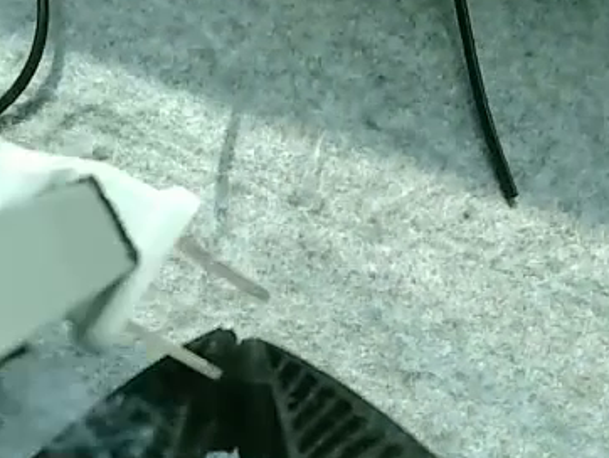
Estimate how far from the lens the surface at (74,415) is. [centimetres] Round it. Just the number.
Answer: 22
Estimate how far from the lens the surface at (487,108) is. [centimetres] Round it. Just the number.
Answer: 25
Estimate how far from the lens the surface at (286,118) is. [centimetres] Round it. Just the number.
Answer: 25
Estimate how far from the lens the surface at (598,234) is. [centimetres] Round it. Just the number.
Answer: 25
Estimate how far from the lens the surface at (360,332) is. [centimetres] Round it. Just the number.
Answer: 23
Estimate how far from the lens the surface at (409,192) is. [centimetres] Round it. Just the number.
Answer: 25
